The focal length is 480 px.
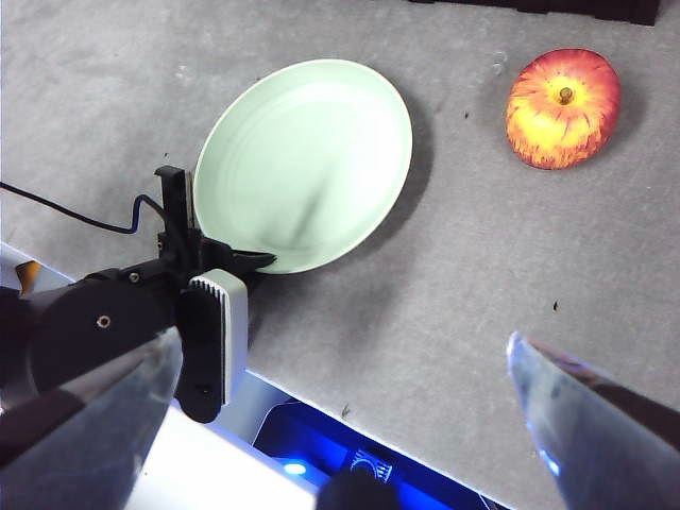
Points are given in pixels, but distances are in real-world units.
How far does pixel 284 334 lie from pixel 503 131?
23.4 cm

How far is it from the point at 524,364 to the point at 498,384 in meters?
0.211

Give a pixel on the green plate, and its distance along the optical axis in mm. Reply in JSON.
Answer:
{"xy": [308, 160], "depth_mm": 428}

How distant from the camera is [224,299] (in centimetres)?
25.2

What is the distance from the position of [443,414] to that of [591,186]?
0.618 ft

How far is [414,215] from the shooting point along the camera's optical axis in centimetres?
37.7

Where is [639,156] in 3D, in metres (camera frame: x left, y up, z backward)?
(-0.200, 0.067, -0.331)

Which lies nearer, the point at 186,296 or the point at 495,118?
the point at 186,296

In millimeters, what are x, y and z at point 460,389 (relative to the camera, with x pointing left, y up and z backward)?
(-76, -92, -325)

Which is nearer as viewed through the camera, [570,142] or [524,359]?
[524,359]

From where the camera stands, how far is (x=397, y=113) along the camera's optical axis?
38.4 centimetres

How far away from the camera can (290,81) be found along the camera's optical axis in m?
0.437

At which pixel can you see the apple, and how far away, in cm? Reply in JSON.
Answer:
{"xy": [563, 105], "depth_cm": 29.6}

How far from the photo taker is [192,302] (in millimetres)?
263

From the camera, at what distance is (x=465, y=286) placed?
1.133 feet

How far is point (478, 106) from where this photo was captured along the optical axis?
0.387m

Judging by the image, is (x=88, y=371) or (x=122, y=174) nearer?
(x=88, y=371)

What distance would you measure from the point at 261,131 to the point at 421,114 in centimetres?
15.3

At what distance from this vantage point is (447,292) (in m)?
0.348
